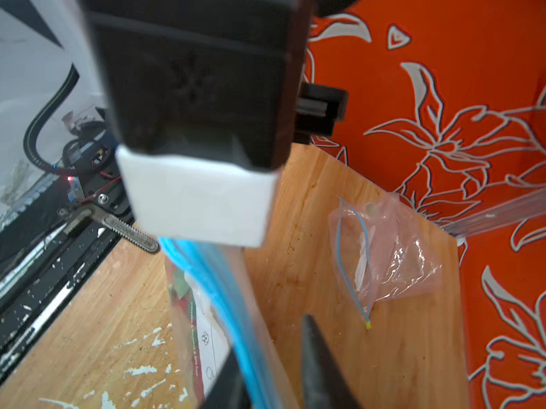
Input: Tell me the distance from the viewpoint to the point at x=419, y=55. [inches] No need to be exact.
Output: ~16 in
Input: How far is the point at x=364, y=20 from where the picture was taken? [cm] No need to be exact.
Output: ~40 cm
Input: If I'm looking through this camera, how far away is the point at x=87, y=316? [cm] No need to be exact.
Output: ~31 cm
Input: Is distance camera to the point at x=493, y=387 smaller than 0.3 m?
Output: no
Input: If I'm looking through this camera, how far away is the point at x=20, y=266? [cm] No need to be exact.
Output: ~31 cm
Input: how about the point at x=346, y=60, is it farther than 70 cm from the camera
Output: no
